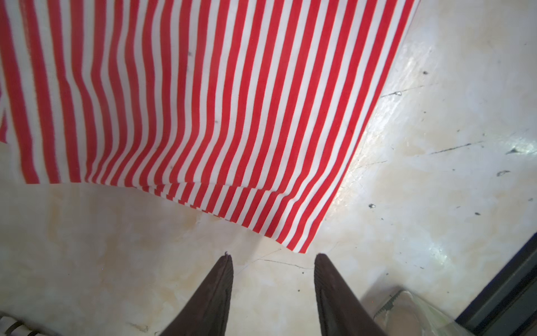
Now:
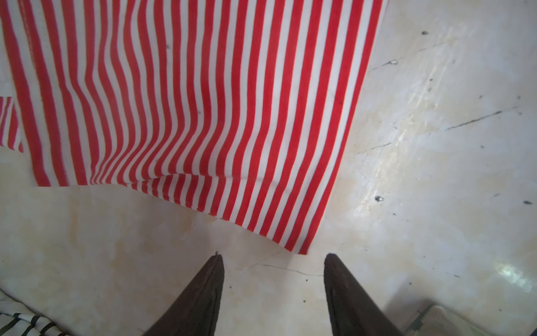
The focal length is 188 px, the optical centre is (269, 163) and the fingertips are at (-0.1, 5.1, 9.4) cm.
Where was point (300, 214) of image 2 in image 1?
[303, 219]
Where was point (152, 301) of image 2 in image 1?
[146, 295]
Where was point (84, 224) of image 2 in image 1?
[68, 219]
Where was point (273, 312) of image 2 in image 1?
[269, 301]
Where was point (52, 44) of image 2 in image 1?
[53, 32]
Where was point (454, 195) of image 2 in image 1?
[428, 206]
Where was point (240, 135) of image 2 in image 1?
[258, 149]
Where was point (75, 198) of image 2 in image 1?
[58, 191]
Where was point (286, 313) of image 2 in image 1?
[281, 301]
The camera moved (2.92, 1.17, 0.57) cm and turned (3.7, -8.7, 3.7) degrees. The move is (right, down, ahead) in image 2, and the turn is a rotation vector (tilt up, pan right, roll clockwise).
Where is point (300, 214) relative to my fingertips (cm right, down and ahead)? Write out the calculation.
Match in image 1: (303, 219)
Lens distortion: small
Without the rotation = (303, 219) rotated by (-3.7, 8.7, -3.7) degrees = (339, 232)
Shift in x = 339 - 300 = 39 px
Pixels from centre = 339 - 269 = 70 px
Depth = (focal length · move right - pixels from centre · move ahead) / shift = (188 · 2.92 - 70 · 0.57) / 39 = (548.96 - 39.9) / 39 = 509.06 / 39 = 13.1 cm
Right of the camera ≈ 2.1 cm
Down from the camera ≈ 3.4 cm
From the fingertips = (right, down, depth) - fingertips = (2.1, 3.4, 13.1) - (-0.1, 5.1, 9.4) = (2.2, -1.7, 3.7) cm
Between the fingers? no
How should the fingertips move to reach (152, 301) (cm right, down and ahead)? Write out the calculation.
Match in image 1: (146, 295)
Lens distortion: small
Without the rotation = (146, 295) rotated by (-3.7, 8.7, -3.7) degrees = (187, 309)
Shift in x = 187 - 152 = 35 px
Pixels from centre = 187 - 269 = -82 px
Depth = (focal length · move right - pixels from centre · move ahead) / shift = (188 · 2.92 - (-82) · 0.57) / 35 = (548.96 - (-46.74)) / 35 = 595.7 / 35 = 17.0 cm
Right of the camera ≈ -10.7 cm
Down from the camera ≈ 11.7 cm
From the fingertips = (right, down, depth) - fingertips = (-10.7, 11.7, 17.0) - (-0.1, 5.1, 9.4) = (-10.6, 6.6, 7.6) cm
Between the fingers? no
